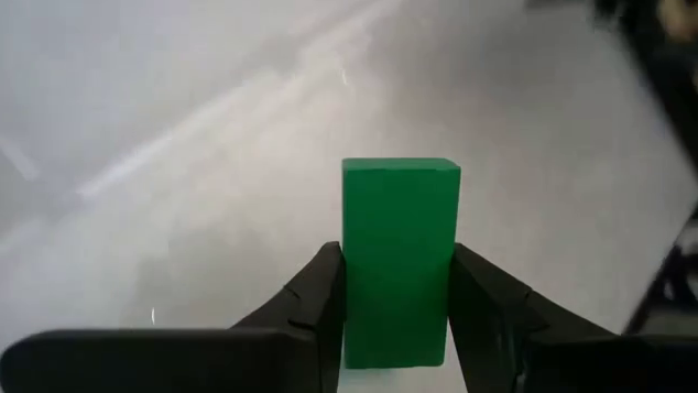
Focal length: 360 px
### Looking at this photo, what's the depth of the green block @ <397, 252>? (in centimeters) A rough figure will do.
9 cm

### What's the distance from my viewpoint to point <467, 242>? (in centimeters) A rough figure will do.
32 cm

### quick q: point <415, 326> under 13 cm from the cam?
Yes

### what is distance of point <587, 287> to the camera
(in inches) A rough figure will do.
15 in

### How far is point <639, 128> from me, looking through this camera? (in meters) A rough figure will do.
0.45 m

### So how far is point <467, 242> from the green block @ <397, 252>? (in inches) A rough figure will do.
10 in

